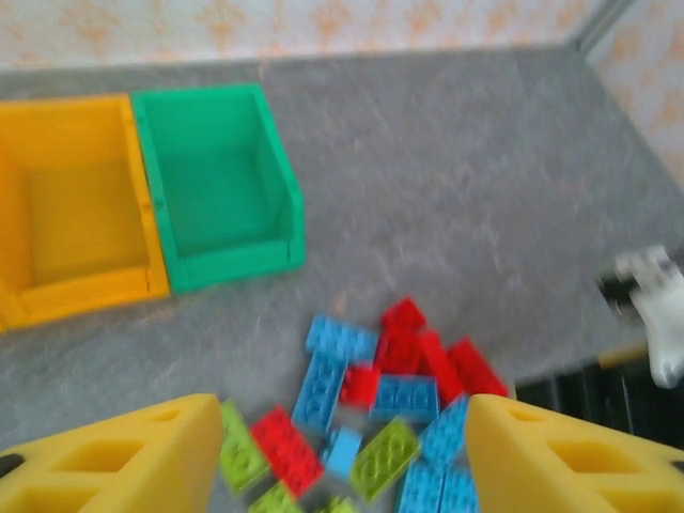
**Question:** If a perception system reported the light blue lego seen at 407,395's side relative to the gripper in the camera view without error, which side would it report, left or right?
a: left
b: right
**Answer:** b

**Question:** Someone who gets it right says the light blue lego seen at 407,395 is on which side of the gripper in the camera view, left or right?
a: right
b: left
**Answer:** a

**Question:** Sliding a ruler held flat across the picture from its top edge downward, which of the lime green lego seen at 383,460 or the blue brick seen at 333,337 does the ruler reach first?
a: the blue brick
b: the lime green lego
**Answer:** a

